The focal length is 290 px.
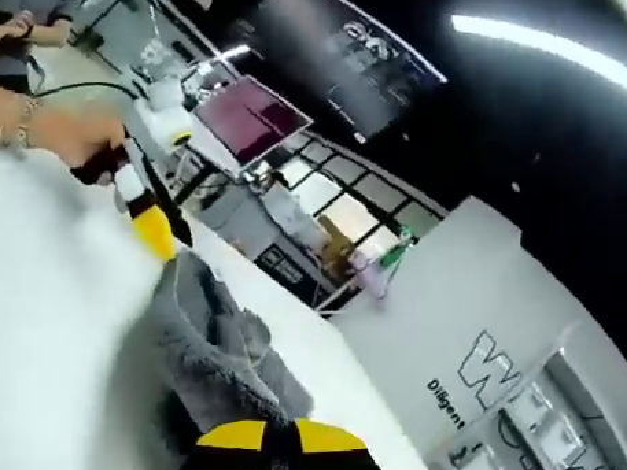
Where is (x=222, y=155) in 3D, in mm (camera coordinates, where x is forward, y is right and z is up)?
(691, -222, 207)

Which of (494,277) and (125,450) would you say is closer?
(125,450)

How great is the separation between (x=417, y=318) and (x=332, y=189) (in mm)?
2880

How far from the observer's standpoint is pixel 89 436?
0.103m

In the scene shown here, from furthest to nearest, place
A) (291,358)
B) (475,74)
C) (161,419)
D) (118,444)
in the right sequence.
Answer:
(475,74) > (291,358) > (161,419) > (118,444)

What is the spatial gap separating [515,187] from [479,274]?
0.918 metres

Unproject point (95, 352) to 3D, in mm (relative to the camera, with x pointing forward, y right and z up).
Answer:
(158, -162, -83)

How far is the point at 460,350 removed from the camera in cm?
223.0

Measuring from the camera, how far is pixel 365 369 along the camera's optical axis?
2511 millimetres

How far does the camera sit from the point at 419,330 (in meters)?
2.490

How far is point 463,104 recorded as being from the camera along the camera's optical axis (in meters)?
2.196

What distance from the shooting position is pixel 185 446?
16.2cm

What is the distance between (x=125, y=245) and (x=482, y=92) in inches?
102.07

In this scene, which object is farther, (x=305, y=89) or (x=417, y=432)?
(x=417, y=432)

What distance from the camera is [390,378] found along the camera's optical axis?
2.369 metres

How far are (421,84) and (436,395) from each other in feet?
7.918

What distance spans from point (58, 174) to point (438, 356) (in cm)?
275.9

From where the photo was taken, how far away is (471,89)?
1980mm

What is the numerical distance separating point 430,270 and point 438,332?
621 millimetres

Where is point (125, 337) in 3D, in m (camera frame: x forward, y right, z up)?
(0.199, -0.161, -0.084)

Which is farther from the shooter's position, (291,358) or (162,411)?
(291,358)

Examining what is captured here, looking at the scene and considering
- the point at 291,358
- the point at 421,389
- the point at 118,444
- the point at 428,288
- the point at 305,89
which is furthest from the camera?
the point at 428,288

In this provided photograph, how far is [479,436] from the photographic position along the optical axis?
1681mm
